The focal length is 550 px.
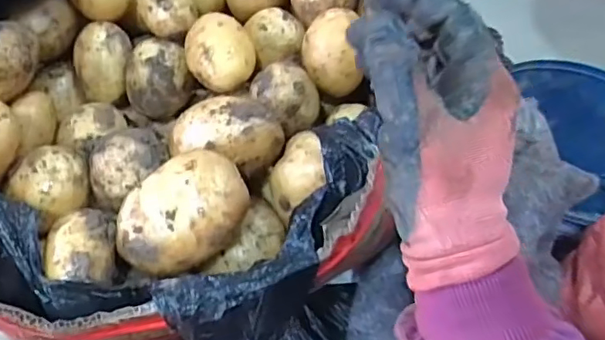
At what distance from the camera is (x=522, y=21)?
111.5 centimetres

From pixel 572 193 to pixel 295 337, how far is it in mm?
308

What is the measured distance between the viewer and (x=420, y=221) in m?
0.282

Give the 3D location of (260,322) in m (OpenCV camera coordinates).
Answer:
(-0.029, 0.095, 0.350)

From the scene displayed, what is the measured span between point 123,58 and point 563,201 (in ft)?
1.432

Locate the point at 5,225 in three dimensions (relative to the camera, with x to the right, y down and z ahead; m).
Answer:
(-0.206, 0.038, 0.356)

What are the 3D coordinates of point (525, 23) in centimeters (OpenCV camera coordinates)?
(42.0, -28.8, 111.0)

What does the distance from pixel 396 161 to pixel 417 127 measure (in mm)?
20

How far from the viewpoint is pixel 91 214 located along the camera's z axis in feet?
1.212

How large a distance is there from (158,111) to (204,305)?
0.728 ft

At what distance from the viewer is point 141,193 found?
0.366 meters

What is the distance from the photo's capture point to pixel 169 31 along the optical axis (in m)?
0.481

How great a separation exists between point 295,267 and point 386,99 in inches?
5.20

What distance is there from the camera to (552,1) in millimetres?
1433

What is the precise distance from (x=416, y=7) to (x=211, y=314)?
213 mm

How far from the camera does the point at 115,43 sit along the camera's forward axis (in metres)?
0.494

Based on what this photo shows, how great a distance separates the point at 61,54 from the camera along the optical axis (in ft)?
1.669

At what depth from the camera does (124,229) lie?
36.4 cm
